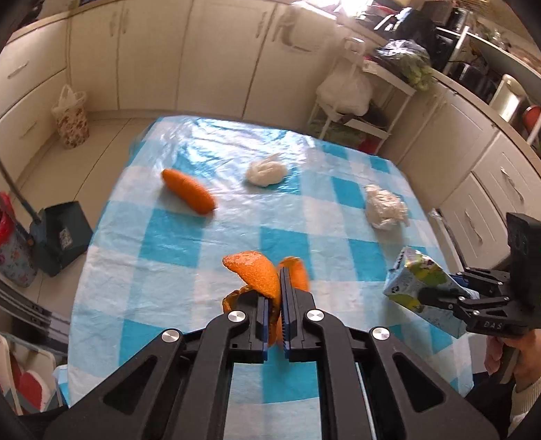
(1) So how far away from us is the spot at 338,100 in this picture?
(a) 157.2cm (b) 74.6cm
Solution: b
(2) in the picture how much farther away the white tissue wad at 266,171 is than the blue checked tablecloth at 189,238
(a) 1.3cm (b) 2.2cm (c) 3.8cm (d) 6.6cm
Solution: d
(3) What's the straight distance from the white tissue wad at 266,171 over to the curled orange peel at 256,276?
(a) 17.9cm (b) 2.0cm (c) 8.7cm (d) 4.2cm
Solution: a
